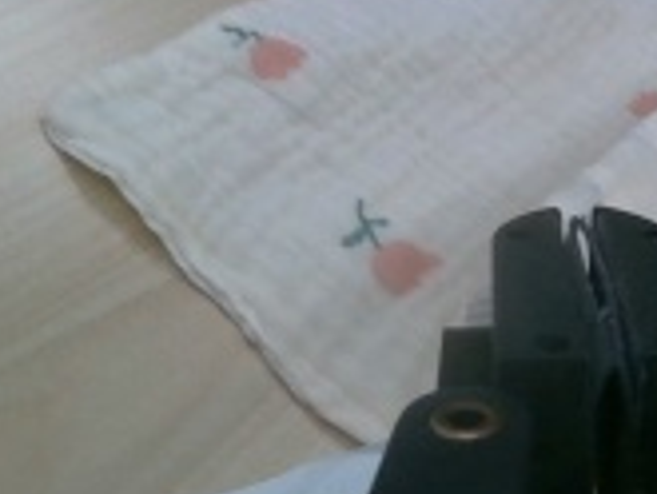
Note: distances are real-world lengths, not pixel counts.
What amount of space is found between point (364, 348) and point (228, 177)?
6.1cm

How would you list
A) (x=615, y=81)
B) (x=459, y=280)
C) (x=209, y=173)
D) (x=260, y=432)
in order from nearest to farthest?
(x=260, y=432)
(x=459, y=280)
(x=209, y=173)
(x=615, y=81)

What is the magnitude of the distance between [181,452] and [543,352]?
119 mm

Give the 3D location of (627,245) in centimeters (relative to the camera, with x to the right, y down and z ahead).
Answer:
(3.4, 0.0, 9.5)

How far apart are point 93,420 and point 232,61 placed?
0.371 feet

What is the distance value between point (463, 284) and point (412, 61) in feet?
0.270

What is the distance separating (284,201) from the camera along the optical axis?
222mm

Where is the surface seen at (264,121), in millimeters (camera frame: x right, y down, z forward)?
(-16, -34, 241)

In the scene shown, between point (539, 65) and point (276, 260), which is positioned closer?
point (276, 260)

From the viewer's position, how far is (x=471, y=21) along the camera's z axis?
10.61 inches

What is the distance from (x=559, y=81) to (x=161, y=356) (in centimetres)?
14.0

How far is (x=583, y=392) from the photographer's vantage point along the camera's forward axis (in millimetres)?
76

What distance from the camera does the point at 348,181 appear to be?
22.7 centimetres

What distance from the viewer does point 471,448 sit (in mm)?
67

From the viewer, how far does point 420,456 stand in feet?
0.219

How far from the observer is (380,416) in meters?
0.185

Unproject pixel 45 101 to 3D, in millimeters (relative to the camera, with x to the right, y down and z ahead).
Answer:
(-72, -38, 244)

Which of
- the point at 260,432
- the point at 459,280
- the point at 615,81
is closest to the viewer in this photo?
the point at 260,432

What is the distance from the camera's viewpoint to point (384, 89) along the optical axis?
0.249m

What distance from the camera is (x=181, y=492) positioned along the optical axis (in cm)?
17.6

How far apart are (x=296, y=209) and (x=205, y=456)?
0.067 meters

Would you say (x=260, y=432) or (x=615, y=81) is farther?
(x=615, y=81)

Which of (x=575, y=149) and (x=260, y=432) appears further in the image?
(x=575, y=149)
